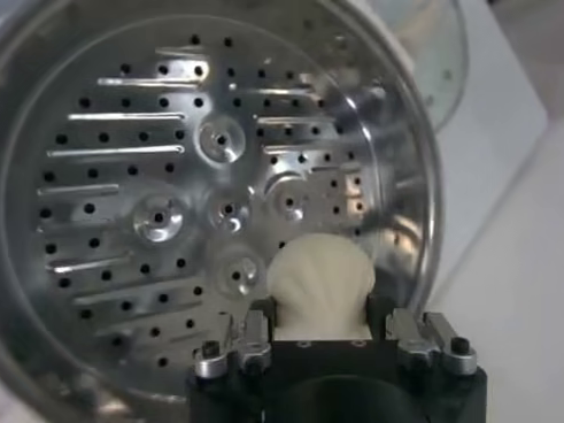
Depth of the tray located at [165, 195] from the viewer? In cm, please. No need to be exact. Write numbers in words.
twenty-seven centimetres

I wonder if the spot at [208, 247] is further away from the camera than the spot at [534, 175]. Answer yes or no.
no

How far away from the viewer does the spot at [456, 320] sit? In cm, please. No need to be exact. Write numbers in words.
fifty-two centimetres

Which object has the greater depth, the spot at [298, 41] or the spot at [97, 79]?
the spot at [298, 41]

